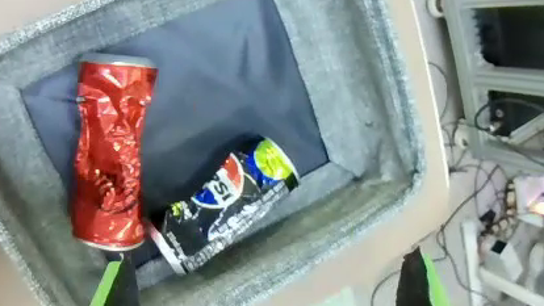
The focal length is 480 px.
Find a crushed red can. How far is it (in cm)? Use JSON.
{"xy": [112, 170], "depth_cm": 29.3}
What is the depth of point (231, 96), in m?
0.365
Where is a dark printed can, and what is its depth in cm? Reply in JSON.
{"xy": [225, 204], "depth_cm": 33.3}
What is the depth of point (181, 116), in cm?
35.3
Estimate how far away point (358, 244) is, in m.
0.447
